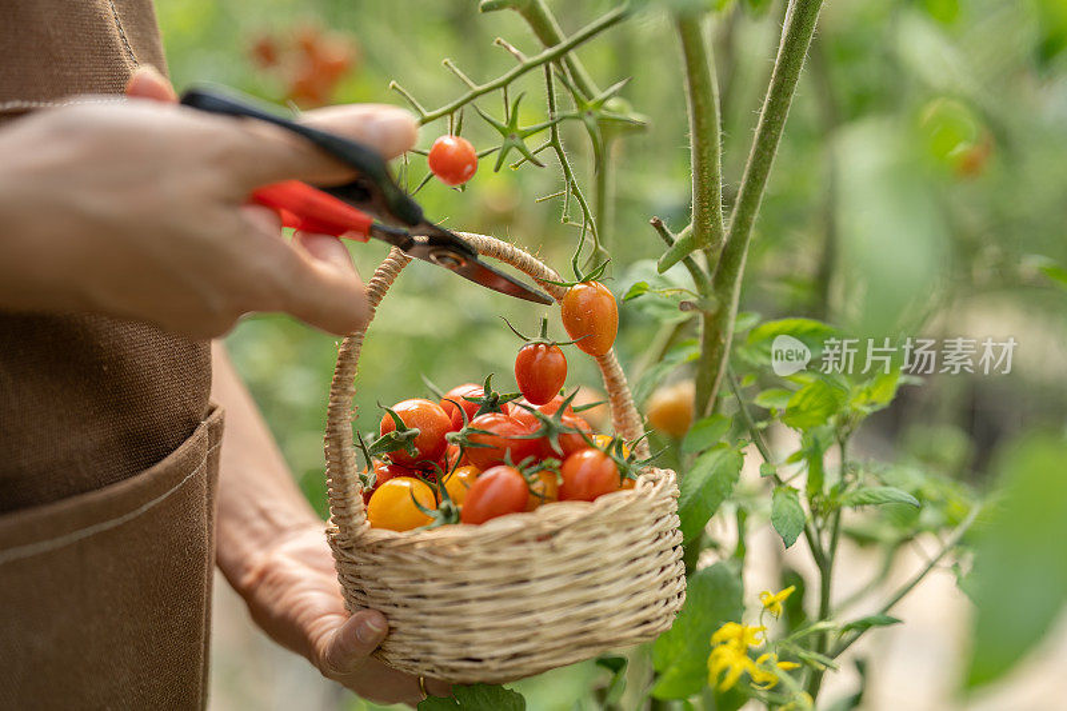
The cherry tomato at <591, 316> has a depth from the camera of 61 centimetres.
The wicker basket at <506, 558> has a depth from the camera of 54 centimetres.
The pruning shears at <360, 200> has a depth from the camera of 51 centimetres.
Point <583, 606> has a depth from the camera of 55 centimetres.
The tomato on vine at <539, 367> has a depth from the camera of 62 centimetres.
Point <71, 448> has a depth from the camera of 55 centimetres.
